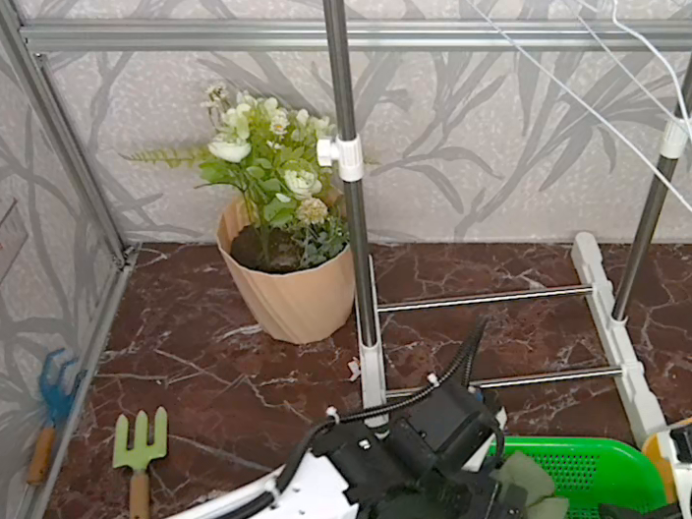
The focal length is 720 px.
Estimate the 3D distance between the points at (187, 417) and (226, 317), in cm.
18.3
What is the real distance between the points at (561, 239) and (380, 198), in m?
0.32
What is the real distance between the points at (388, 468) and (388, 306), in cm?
57.6
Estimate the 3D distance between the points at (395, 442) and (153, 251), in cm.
78.4
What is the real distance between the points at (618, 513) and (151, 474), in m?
0.62
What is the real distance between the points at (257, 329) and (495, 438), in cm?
59.0
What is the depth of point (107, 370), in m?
1.07
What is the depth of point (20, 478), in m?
0.99
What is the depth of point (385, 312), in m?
1.12
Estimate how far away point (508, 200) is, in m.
1.21
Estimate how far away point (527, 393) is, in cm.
104.5
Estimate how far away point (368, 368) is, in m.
1.02
